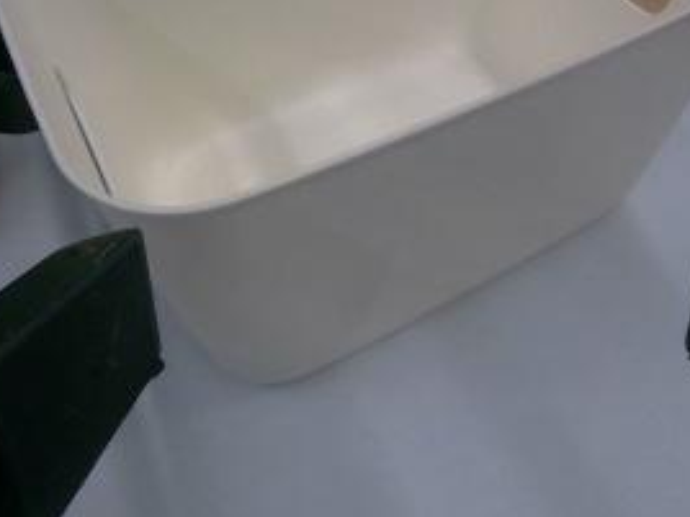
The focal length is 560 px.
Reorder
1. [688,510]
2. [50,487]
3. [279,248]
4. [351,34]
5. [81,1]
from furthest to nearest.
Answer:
1. [351,34]
2. [81,1]
3. [688,510]
4. [279,248]
5. [50,487]

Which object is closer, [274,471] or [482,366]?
[274,471]

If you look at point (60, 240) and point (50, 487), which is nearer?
point (50, 487)

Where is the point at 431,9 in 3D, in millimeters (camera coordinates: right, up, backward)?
(55, 158, -350)

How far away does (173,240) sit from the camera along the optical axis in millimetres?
143

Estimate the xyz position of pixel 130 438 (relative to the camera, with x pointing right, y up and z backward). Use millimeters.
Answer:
(-94, -80, -253)

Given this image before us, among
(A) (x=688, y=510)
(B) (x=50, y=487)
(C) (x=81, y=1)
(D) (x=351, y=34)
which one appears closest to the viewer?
(B) (x=50, y=487)

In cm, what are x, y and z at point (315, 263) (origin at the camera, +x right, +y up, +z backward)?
(-0.9, -0.2, -17.5)

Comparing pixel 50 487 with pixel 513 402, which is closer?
pixel 50 487

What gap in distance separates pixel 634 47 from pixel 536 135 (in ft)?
0.126

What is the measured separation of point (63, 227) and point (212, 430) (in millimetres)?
150

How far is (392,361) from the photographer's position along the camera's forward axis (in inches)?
10.45

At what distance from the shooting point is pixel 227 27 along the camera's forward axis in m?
0.302

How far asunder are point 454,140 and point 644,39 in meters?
0.070

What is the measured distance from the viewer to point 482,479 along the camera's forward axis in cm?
23.4

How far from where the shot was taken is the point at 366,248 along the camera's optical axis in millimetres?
183

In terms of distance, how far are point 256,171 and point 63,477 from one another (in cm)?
26.8

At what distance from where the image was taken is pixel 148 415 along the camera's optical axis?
25.8cm

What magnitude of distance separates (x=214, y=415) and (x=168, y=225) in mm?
144

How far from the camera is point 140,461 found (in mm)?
247

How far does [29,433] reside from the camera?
0.064m

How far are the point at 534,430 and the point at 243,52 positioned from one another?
249 millimetres

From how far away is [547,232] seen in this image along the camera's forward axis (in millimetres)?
263
